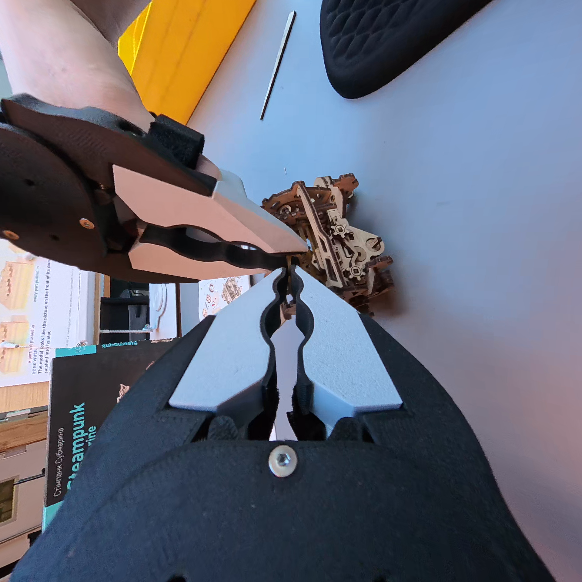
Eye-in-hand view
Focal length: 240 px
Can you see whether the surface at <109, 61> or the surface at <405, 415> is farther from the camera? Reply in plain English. The surface at <109, 61> is farther.
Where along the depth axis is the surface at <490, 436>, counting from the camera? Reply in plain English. Close to 5.3 inches.
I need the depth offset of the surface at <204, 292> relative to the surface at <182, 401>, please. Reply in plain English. by 12.4 inches
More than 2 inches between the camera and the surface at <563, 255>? yes
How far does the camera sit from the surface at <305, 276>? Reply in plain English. The camera is 4.7 inches from the surface at <305, 276>.
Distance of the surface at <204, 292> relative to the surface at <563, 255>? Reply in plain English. Best guess: 14.8 inches.
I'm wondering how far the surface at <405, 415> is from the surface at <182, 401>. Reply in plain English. Just about 2.3 inches.
